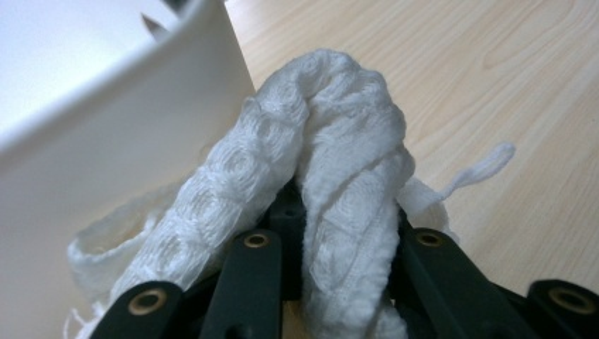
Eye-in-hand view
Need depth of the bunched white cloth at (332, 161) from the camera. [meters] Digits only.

0.078

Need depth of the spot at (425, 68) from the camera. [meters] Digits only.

0.260

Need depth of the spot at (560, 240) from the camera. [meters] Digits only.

0.160

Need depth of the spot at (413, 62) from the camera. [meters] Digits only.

0.268

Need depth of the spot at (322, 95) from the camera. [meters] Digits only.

0.083

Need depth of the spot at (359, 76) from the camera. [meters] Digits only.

0.084

